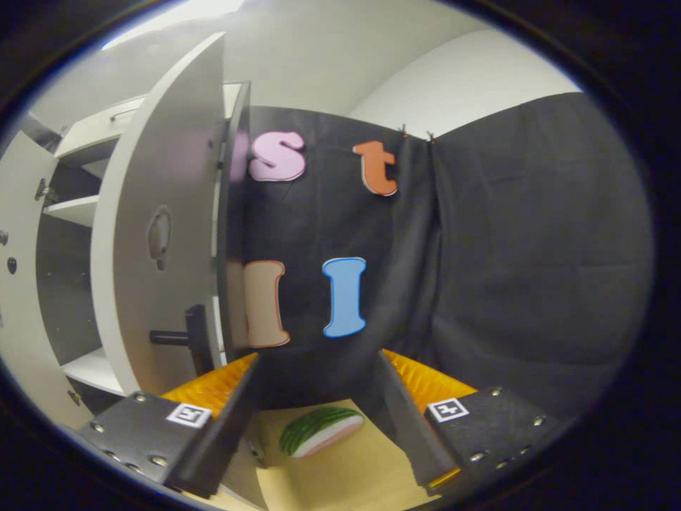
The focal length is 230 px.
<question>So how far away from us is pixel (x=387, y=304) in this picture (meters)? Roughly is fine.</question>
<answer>0.83 m</answer>
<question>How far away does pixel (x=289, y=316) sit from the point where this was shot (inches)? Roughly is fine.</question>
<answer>27 in</answer>
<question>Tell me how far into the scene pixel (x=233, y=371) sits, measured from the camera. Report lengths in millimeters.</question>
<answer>113 mm</answer>
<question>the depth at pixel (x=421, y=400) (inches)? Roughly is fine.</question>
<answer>3 in</answer>
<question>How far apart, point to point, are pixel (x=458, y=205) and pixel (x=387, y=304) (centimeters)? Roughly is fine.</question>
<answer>55 cm</answer>
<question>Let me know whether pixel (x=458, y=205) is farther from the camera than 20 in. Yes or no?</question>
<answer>yes</answer>
